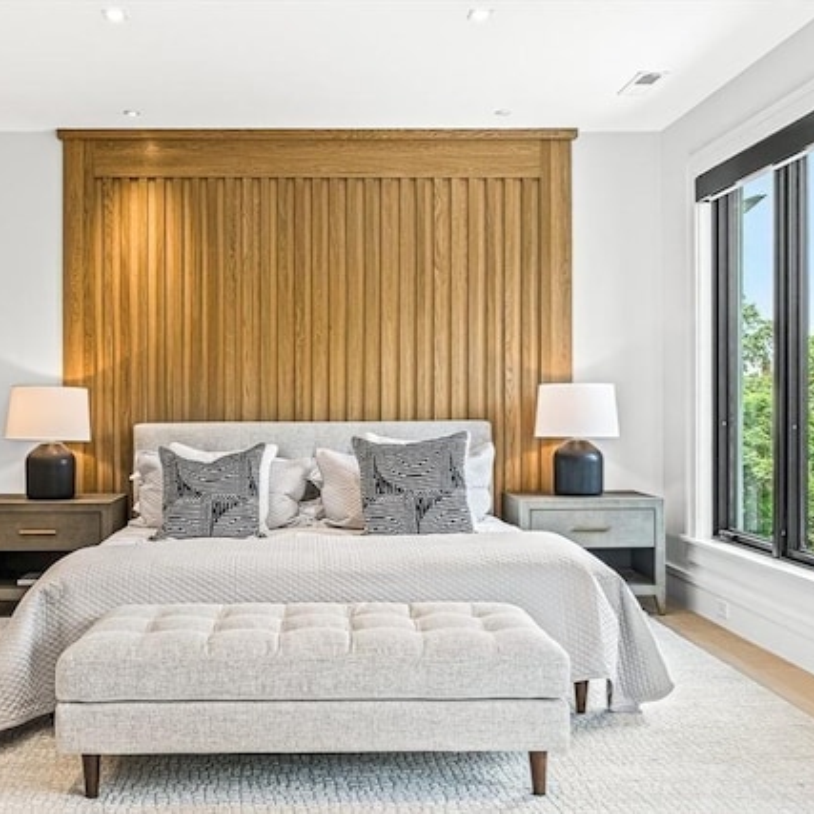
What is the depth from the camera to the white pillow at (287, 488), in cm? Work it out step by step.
Opposite edges: (279, 456), (274, 529)
Physical size across the view ≈ 36.8 cm
Size in pixels = √((279 − 274)² + (529 − 456)²) = 73 px
Focal length ≈ 980 px
Depth = focal length × physical size / size in pixels = 980 × 36.8 / 73 = 494.0 cm
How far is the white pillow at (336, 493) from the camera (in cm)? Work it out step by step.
Opposite edges: (335, 450), (346, 529)
Physical size across the view ≈ 39.2 cm
Size in pixels = √((346 − 335)² + (529 − 450)²) = 80 px
Depth = focal length × physical size / size in pixels = 980 × 39.2 / 80 = 480.2 cm
